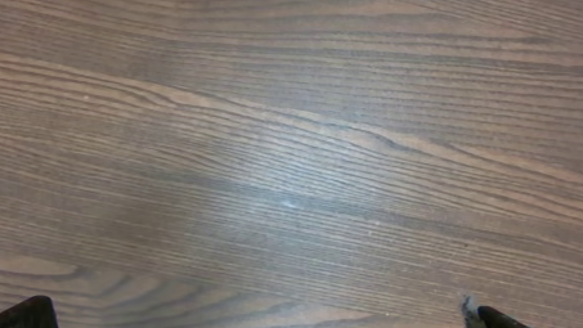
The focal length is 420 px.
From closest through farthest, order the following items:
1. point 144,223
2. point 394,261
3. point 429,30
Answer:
point 144,223 → point 394,261 → point 429,30

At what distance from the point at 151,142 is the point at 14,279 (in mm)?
156

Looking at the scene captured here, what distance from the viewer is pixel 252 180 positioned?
1.180 ft

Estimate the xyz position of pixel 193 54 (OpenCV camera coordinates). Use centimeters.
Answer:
(-8.5, -9.5, 36.1)

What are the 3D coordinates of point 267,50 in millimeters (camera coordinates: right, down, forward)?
(-22, -100, 372)

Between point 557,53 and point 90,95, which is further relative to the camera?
point 557,53

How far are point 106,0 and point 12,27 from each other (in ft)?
0.264

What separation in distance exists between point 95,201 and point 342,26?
265mm

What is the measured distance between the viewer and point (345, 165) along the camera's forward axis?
1.228 feet

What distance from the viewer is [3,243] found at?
0.323 meters

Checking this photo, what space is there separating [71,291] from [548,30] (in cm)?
49.7

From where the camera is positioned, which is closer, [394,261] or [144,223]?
[144,223]

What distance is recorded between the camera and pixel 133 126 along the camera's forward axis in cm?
34.7

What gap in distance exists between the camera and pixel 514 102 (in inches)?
16.03

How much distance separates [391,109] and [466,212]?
116 millimetres

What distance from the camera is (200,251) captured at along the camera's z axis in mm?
347

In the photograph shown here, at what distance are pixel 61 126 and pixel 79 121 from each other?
1.5 cm

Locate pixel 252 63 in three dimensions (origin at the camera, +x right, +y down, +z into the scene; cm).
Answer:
(-3.4, -8.8, 36.9)

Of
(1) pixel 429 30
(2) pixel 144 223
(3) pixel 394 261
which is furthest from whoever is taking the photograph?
(1) pixel 429 30

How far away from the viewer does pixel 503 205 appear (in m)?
0.396

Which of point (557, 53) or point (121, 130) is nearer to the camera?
point (121, 130)

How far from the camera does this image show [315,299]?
1.181 feet

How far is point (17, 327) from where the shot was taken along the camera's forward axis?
0.076 m
